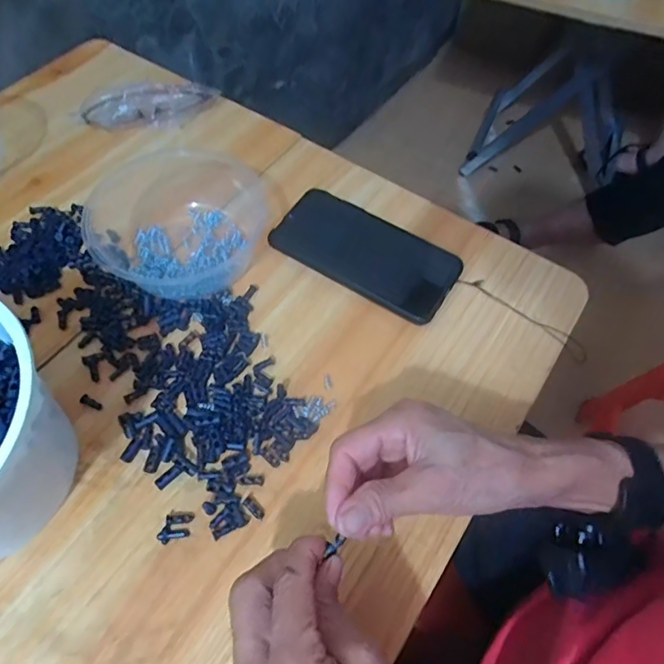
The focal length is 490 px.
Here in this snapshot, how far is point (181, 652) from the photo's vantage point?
292mm

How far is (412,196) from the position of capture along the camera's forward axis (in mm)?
476

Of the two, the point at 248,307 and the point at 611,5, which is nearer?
the point at 248,307

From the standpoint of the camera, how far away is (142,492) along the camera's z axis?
1.088 ft

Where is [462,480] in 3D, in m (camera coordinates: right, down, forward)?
(0.068, 0.077, 0.253)

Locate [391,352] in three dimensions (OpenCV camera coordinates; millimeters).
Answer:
(48, 16, 390)

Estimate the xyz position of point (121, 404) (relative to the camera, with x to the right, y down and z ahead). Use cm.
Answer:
(-15.6, 5.4, 36.0)

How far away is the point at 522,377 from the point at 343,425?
0.148m

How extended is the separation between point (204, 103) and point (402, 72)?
955 millimetres

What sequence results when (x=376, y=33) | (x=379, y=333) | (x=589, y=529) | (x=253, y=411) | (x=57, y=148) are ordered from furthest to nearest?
1. (x=376, y=33)
2. (x=57, y=148)
3. (x=379, y=333)
4. (x=253, y=411)
5. (x=589, y=529)

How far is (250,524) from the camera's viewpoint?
1.060 feet

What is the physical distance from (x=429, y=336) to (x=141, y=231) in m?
0.275

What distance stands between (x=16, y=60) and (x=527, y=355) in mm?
626

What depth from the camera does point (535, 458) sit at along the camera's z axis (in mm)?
265

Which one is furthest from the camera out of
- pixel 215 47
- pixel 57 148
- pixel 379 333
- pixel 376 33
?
pixel 376 33

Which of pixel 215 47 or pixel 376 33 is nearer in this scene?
pixel 215 47

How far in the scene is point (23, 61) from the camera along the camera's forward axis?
0.556m

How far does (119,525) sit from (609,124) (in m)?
1.368

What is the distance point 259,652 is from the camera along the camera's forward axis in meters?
0.210

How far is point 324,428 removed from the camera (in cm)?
35.4

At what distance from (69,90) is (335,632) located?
0.624 meters

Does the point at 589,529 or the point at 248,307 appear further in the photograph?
the point at 248,307

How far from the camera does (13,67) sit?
0.545m
